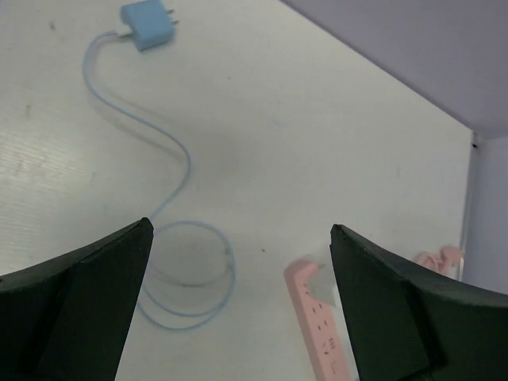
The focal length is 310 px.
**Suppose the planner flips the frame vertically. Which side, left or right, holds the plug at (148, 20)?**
Left.

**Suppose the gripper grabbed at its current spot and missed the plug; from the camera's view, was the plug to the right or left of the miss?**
Left.

